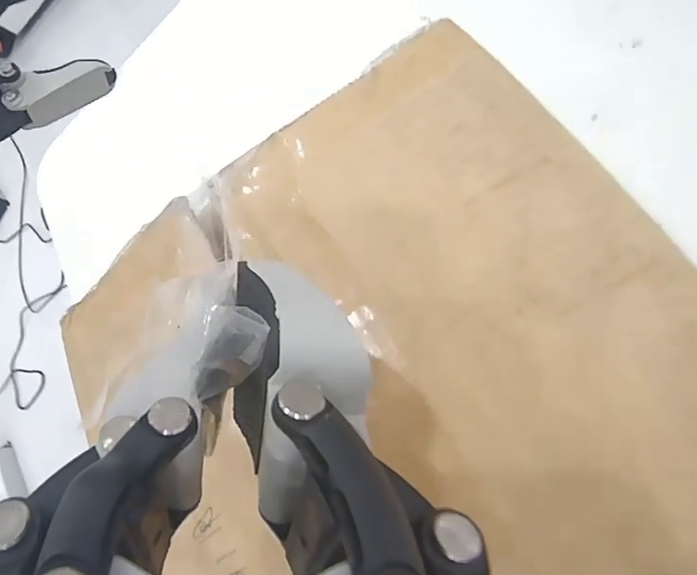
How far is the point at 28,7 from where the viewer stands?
1.55m

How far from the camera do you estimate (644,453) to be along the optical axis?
141 millimetres

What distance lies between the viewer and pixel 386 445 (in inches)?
6.33

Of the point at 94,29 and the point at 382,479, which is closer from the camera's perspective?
the point at 382,479

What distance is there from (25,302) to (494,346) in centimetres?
158.9

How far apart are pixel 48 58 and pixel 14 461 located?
145.9 cm

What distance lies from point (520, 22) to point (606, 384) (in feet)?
1.00

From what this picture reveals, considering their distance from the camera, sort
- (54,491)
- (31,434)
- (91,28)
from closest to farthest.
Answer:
1. (54,491)
2. (31,434)
3. (91,28)

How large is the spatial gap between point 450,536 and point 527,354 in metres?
0.09

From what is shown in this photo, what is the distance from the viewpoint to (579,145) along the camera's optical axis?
0.537 feet

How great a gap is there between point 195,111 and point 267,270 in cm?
39.0

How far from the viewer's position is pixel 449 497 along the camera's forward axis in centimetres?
15.2

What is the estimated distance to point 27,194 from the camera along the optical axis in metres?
1.40

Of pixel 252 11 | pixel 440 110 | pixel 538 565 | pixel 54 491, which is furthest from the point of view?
pixel 252 11

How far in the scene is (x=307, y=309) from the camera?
0.11m

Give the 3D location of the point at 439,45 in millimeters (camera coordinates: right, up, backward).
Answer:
(34, 94, -185)

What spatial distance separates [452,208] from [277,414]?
0.371 feet

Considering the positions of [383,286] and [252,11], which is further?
[252,11]

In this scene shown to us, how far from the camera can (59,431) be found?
1.15m

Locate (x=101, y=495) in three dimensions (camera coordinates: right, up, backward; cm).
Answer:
(-3.8, -3.3, -6.3)

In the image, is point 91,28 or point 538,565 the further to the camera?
point 91,28

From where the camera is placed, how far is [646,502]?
0.14 meters

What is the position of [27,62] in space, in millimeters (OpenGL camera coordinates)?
(-1245, 898, -1535)
